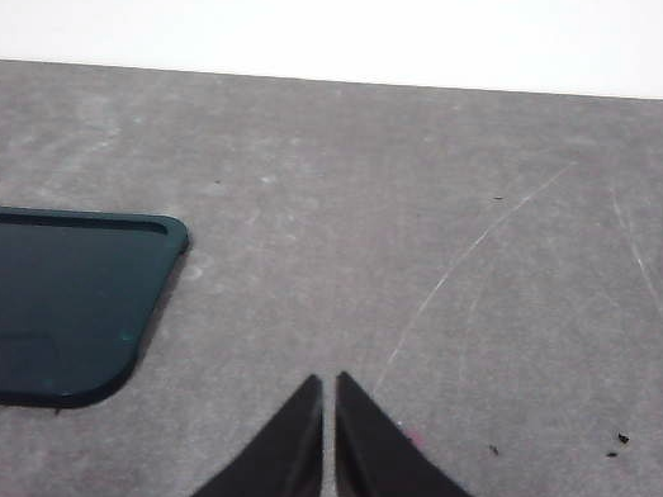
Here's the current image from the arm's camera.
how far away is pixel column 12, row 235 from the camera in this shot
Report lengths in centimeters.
Roughly 37 cm

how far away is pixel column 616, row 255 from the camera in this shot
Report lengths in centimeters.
Roughly 40 cm

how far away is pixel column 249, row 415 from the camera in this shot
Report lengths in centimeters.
Roughly 26 cm

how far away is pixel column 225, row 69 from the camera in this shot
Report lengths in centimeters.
Roughly 67 cm

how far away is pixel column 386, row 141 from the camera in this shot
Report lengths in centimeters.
Roughly 54 cm

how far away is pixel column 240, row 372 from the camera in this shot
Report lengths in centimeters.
Roughly 28 cm

